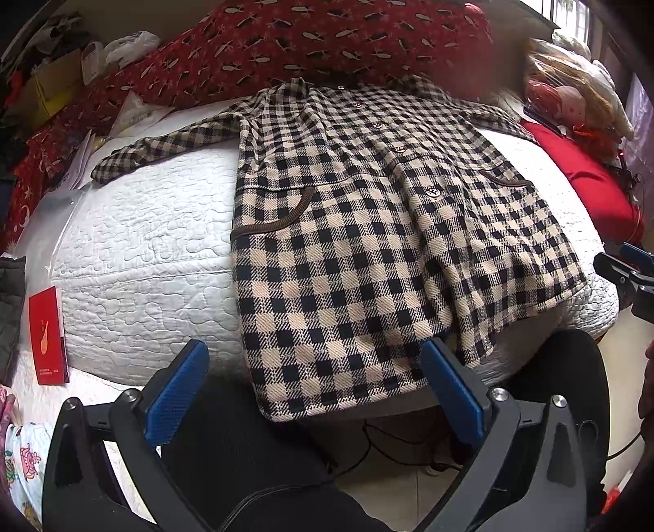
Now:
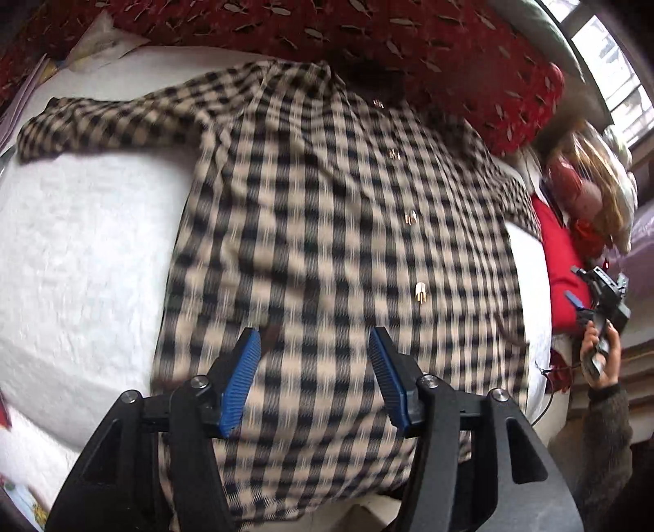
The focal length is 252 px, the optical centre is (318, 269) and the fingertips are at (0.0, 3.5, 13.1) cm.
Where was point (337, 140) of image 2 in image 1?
[317, 110]
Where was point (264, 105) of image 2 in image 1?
[272, 109]
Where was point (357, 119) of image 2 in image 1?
[327, 98]
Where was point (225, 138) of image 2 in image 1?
[254, 124]
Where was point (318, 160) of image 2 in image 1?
[313, 121]
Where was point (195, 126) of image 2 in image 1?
[234, 120]
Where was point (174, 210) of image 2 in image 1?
[232, 165]
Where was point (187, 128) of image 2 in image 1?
[229, 125]
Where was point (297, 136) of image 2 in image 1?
[294, 113]
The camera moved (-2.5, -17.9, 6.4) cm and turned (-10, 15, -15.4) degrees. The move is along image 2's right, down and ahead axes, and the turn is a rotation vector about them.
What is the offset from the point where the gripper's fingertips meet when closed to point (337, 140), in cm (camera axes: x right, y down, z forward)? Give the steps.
Same point in image 1: (317, 110)
Lens distortion: too large to triangulate
Estimated depth: about 22.3 cm
Right of the camera: about 1.8 cm
Down from the camera: about -12.6 cm
From the fingertips = (right, down, depth) - fingertips = (1.8, -12.6, 22.3) - (0.0, 3.5, 13.1) = (1.8, -16.1, 9.2) cm
Is that point where the fingertips would close? no
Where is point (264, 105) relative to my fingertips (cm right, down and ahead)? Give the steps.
Same point in image 1: (272, 109)
Lens distortion: too large to triangulate
Estimated depth: about 21.7 cm
Right of the camera: about -5.6 cm
Down from the camera: about -17.0 cm
From the fingertips = (right, down, depth) - fingertips = (-5.6, -17.0, 21.7) - (0.0, 3.5, 13.1) = (-5.6, -20.5, 8.6) cm
Is that point where the fingertips would close? no
